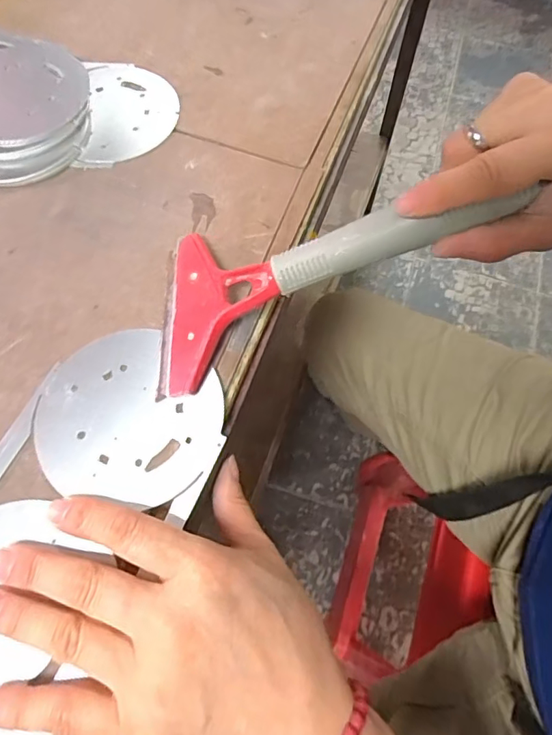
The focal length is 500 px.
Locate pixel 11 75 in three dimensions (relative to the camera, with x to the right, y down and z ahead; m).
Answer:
(-0.191, -0.214, 0.336)

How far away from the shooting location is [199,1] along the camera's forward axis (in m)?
0.390

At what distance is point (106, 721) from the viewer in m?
0.225

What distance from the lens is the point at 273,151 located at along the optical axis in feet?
1.103

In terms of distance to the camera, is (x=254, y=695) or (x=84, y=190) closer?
(x=254, y=695)

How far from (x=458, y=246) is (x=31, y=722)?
0.891 ft

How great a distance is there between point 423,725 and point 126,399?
0.876 feet

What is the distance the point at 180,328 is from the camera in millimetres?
286

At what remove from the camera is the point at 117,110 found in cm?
34.8

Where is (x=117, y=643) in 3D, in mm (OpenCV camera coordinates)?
(-64, 107, 229)

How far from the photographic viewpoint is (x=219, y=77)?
36.3cm

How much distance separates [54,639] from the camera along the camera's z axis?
0.758 feet

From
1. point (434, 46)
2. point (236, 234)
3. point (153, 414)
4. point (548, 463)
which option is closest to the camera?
point (153, 414)

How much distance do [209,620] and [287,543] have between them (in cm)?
79.8

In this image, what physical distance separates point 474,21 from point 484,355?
56.66 inches

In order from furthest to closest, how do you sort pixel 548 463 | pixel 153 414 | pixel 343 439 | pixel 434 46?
1. pixel 434 46
2. pixel 343 439
3. pixel 548 463
4. pixel 153 414

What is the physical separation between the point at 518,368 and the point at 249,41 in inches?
15.39

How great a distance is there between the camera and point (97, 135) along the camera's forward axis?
33.8 cm

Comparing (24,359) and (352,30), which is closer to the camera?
(24,359)

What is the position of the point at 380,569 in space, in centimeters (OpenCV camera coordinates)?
(18.9, 34.3, 97.6)

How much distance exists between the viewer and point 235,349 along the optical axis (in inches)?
11.52

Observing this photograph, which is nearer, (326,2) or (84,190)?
(84,190)

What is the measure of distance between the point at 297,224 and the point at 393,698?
1.028 feet
